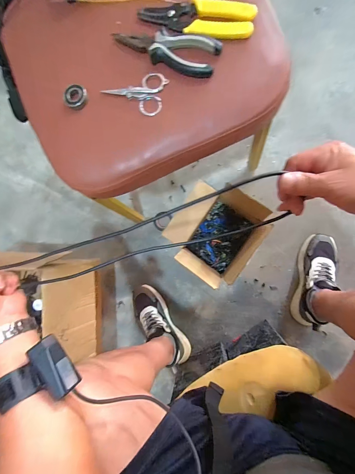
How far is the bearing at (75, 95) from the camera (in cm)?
34.4
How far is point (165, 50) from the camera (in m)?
0.317
